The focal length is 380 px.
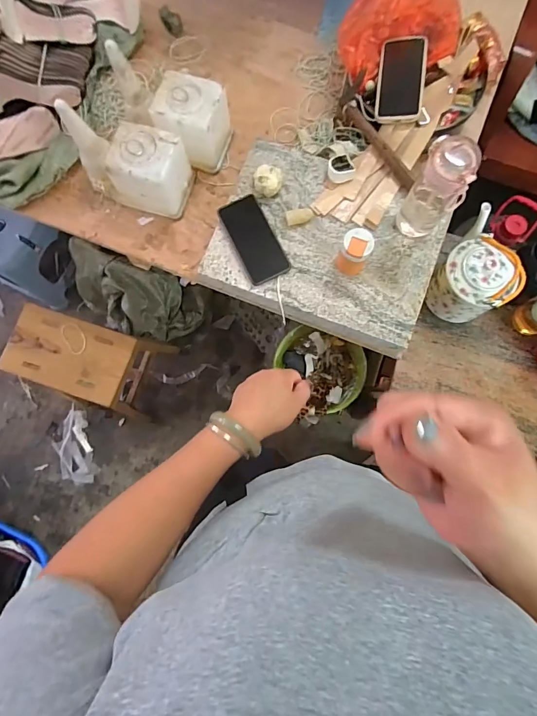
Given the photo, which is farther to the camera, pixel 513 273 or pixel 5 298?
pixel 5 298

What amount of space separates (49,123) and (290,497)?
862 mm

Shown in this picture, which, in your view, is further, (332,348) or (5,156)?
(332,348)

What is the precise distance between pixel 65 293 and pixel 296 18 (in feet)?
3.760

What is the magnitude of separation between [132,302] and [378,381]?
2.844 feet

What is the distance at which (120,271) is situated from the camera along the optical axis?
1.282m

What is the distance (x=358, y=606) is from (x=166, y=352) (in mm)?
1279

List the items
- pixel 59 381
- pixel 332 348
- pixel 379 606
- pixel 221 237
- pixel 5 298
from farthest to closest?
pixel 5 298 → pixel 332 348 → pixel 59 381 → pixel 221 237 → pixel 379 606

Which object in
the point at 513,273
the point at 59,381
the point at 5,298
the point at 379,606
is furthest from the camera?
the point at 5,298

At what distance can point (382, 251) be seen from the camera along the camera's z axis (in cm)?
69.7

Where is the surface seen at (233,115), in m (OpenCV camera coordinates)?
(-0.073, -0.512, 0.807)

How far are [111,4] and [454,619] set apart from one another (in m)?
1.192

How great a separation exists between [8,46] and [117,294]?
0.697m

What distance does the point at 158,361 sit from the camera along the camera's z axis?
1.406 meters

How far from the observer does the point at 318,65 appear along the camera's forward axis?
82.9cm

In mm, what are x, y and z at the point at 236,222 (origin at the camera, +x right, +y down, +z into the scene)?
(-73, -304, 859)

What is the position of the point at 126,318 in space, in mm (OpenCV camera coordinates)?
(-508, -142, 1373)

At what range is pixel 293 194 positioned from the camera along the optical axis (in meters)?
0.721

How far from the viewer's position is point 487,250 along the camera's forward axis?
0.809 m

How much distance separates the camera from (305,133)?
79.7 cm

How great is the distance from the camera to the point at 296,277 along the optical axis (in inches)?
27.27

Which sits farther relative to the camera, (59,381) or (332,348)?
(332,348)

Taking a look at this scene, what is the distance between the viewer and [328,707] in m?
0.168
